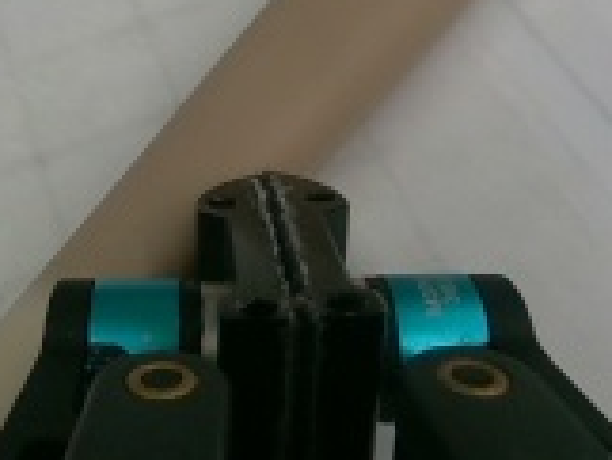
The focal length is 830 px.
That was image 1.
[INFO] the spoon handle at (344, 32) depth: 10.2 cm
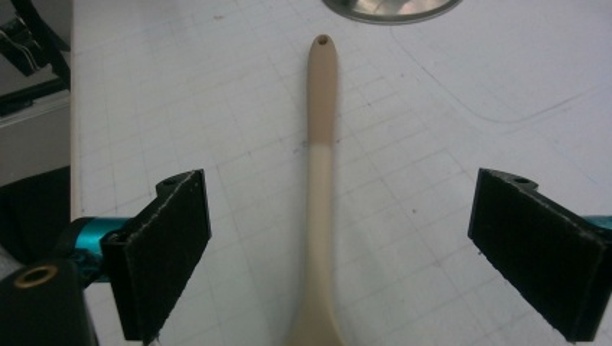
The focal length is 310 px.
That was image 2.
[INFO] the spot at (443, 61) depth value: 24.5 cm
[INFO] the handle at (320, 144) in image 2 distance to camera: 21.1 cm
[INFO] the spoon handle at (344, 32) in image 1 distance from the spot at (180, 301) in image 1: 4.3 cm
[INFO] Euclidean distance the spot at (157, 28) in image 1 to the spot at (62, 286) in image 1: 7.1 cm
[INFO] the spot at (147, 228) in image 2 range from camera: 6.8 cm
